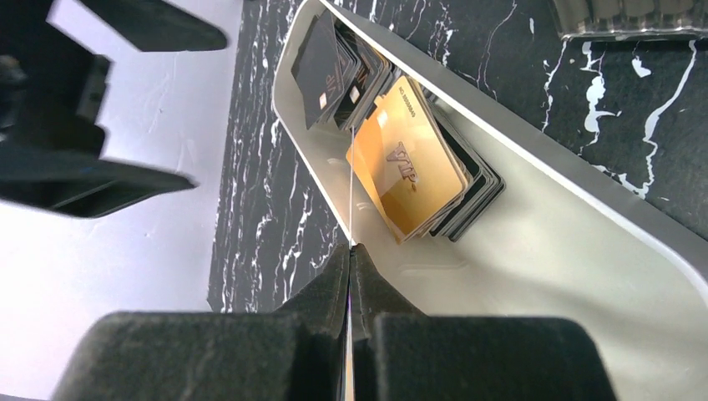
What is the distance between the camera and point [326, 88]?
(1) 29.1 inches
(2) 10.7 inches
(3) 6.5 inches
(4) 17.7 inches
(2) 10.7 inches
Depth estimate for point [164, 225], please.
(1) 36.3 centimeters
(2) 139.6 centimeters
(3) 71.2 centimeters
(3) 71.2 centimeters
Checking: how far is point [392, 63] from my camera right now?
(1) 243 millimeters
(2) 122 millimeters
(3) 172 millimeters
(1) 243 millimeters
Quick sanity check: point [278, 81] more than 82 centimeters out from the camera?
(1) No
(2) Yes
(1) No
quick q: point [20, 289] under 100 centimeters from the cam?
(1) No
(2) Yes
(2) Yes
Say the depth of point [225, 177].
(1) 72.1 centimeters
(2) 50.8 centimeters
(1) 72.1 centimeters
